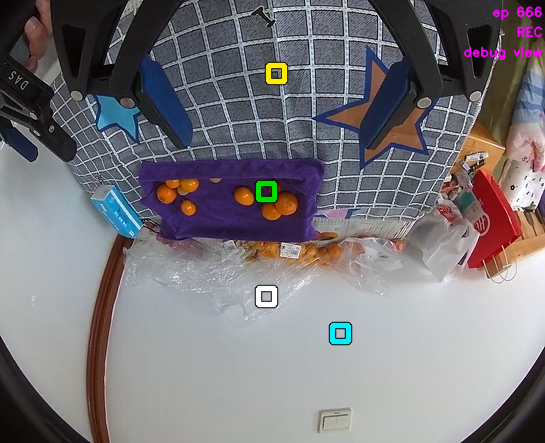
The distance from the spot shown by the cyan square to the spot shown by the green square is 436 mm.
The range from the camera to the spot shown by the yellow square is 218 mm.
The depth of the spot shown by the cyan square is 481 mm.
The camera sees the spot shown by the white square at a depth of 503 mm.
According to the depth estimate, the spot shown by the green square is 393 mm from the camera.
